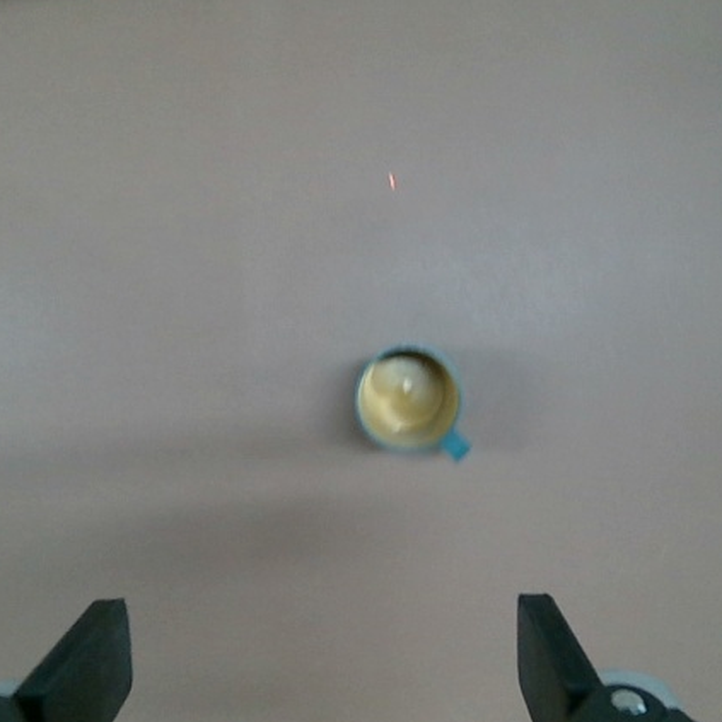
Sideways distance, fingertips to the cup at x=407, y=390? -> right: 0.050 meters
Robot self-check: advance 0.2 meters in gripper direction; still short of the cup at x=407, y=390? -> yes
